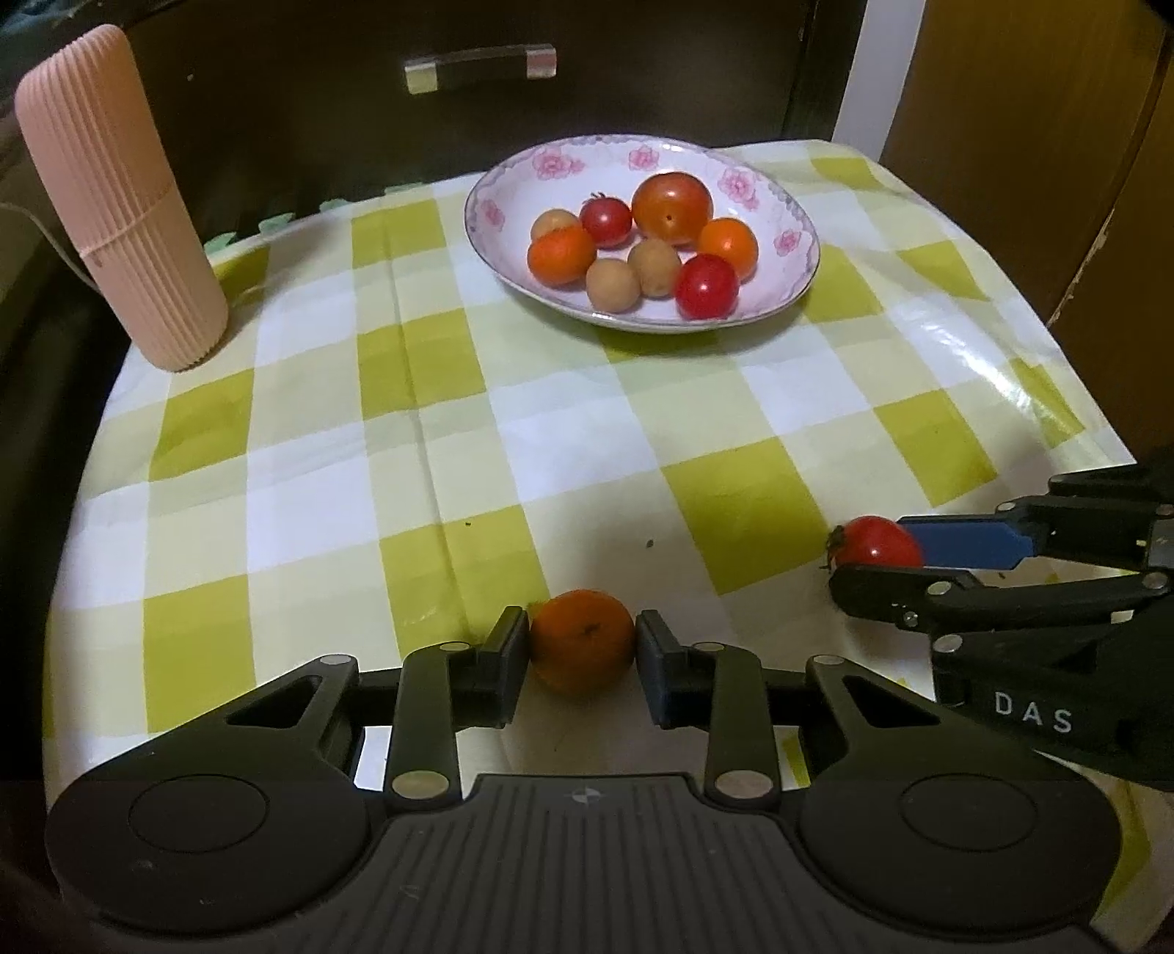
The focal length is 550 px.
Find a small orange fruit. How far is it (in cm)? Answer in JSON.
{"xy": [582, 649], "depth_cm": 14.6}
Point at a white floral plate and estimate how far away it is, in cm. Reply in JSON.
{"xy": [795, 243], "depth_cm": 25.6}
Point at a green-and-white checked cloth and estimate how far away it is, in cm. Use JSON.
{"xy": [513, 439], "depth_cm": 22.2}
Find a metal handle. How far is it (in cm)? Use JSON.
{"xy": [481, 70], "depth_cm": 25.0}
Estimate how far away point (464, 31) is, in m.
0.236
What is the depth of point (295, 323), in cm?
25.2
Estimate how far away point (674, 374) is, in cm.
24.3
